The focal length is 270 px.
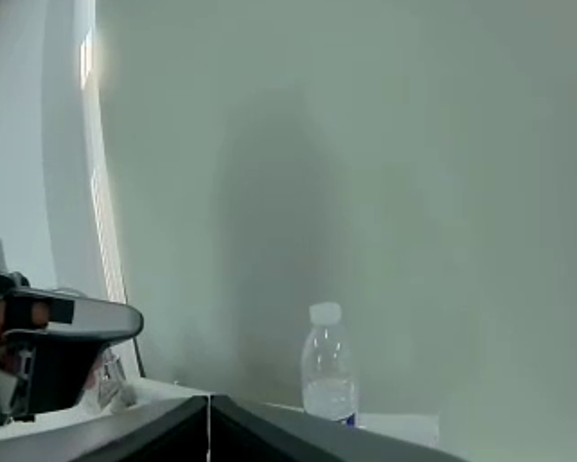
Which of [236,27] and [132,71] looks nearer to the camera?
[236,27]

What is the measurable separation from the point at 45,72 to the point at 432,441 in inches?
44.22

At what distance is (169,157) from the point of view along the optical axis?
620 mm

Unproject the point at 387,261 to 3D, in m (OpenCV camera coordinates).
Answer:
(0.183, 0.053, 0.509)

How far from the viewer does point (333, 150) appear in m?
0.529

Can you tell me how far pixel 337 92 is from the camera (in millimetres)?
524

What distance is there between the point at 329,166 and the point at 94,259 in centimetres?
64.6

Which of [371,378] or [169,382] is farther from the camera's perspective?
[169,382]

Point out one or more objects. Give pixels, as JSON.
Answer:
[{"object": "water bottle", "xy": [329, 362]}]

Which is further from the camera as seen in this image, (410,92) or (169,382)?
(169,382)

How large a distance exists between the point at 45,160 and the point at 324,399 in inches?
30.76

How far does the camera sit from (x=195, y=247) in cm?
60.9

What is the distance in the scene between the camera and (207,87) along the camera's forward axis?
58.9 cm

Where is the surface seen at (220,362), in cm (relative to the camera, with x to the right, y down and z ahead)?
(-15.6, 32.2, 60.2)

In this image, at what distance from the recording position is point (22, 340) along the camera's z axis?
4.72 inches

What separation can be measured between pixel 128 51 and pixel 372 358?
3.309 feet

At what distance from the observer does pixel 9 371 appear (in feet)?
0.369

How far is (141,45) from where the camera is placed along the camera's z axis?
0.635 metres
